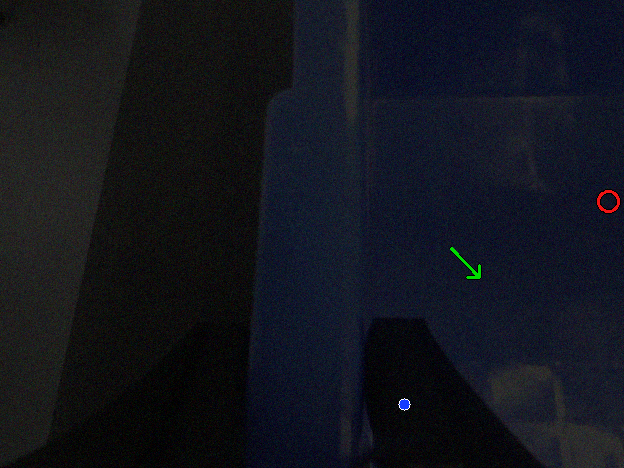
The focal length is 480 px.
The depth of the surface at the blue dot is 3 inches.
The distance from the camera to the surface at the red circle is 11 inches.
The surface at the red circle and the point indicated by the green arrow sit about 3 inches from each other.
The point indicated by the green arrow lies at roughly 10 inches from the camera.
